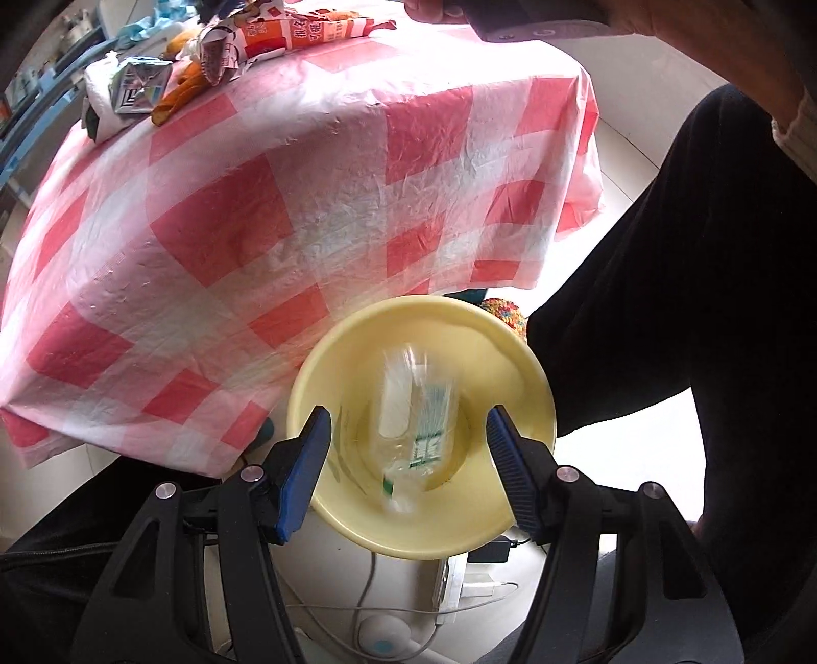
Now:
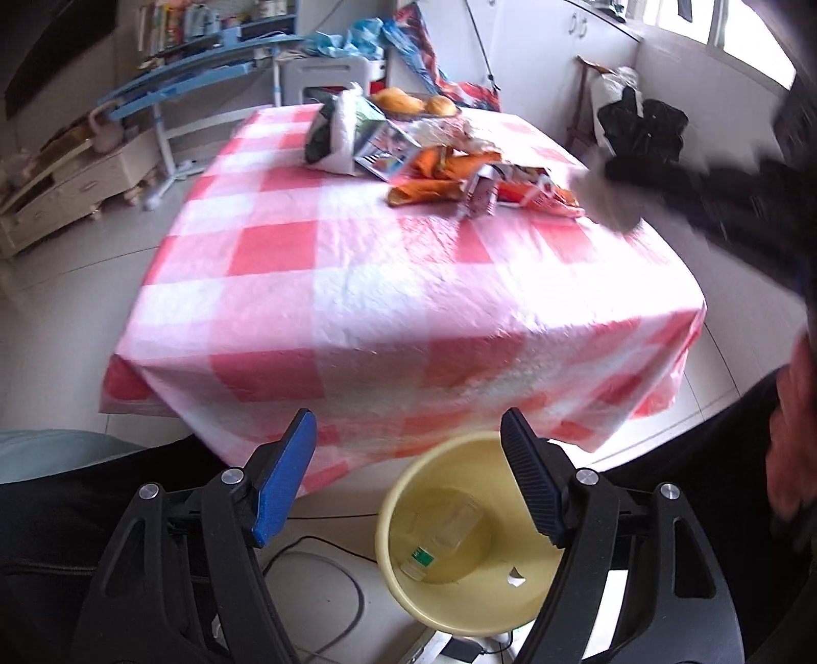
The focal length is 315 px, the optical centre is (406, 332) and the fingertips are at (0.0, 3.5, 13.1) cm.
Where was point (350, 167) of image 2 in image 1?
[118, 122]
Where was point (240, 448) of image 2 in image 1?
[130, 436]
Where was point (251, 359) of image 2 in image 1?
[44, 343]
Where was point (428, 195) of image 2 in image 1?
[187, 93]
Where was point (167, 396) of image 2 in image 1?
[39, 418]
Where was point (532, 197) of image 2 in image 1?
[289, 32]
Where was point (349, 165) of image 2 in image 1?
[117, 121]
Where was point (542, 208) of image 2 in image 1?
[310, 38]
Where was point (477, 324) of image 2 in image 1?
[196, 178]
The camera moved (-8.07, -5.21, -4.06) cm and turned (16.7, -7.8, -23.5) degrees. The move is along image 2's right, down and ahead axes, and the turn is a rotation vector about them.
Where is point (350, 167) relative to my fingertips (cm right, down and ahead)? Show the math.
Match in image 1: (118, 122)
Lens distortion: too large to triangulate
Estimated depth ≈ 23.7 cm
Right of the camera ≈ -4.8 cm
Down from the camera ≈ -13.9 cm
Offset = (right, down, depth) − fingertips = (-4.8, -13.9, 23.7) − (0.0, 3.5, 13.1) = (-4.8, -17.4, 10.6) cm
Is that point where the fingertips would close? no
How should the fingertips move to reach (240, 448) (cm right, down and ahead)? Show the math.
Match in image 1: (130, 436)
Lens distortion: too large to triangulate
Estimated depth ≈ 21.1 cm
Right of the camera ≈ -13.1 cm
Down from the camera ≈ 9.1 cm
Offset = (right, down, depth) − fingertips = (-13.1, 9.1, 21.1) − (0.0, 3.5, 13.1) = (-13.1, 5.6, 8.0) cm
Is that point where the fingertips would close? no
